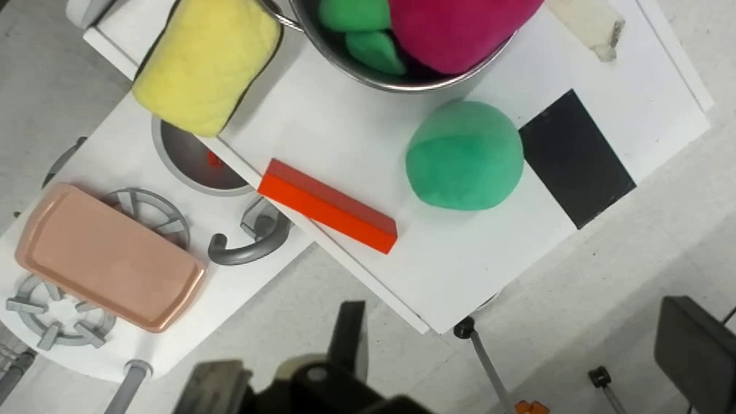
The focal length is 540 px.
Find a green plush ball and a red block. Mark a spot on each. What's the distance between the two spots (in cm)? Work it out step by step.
Green plush ball: at (465, 155), depth: about 28.9 cm
Red block: at (328, 206), depth: about 32.6 cm
Difference in the image plane: about 8.4 cm
Depth difference = 32.6 - 28.9 = 3.7 cm
Total distance = sqrt(difference in the image plane^2 + depth difference^2) = sqrt(8.4^2 + 3.7^2) = 9.2 cm
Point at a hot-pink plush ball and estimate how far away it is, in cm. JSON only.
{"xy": [456, 32], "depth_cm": 24.4}
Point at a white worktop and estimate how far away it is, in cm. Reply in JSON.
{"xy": [362, 139], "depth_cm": 33.7}
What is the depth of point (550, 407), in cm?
145.6
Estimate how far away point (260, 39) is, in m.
0.267
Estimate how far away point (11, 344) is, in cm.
127.7
